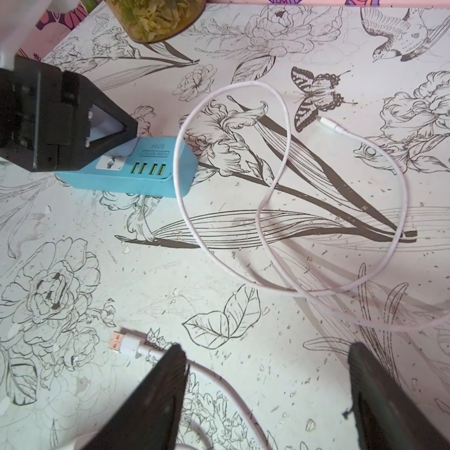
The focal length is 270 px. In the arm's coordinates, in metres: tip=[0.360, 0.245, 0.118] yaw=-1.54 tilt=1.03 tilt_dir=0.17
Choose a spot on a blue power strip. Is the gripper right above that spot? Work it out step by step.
Blue power strip: at (143, 174)
Where the gripper would land: (301, 371)
Error right in the picture ≈ -0.137 m
Error up in the picture ≈ 0.153 m
Picture right, in the arm's axes = (cos(yaw), sin(yaw)) = (cos(-1.54), sin(-1.54)) = (0.031, -1.000)
Picture up, in the arm's axes = (-sin(yaw), cos(yaw)) = (1.000, 0.031)
Move = error right * picture right + error up * picture up = -0.137 * (0.031, -1.000) + 0.153 * (1.000, 0.031) = (0.149, 0.142) m
New position = tip + move = (0.360, 0.245) + (0.149, 0.142) = (0.509, 0.387) m
Length of the move = sqrt(0.149^2 + 0.142^2) = 0.206 m
Lined up (within 0.02 m)? 0.206 >= 0.02, so no
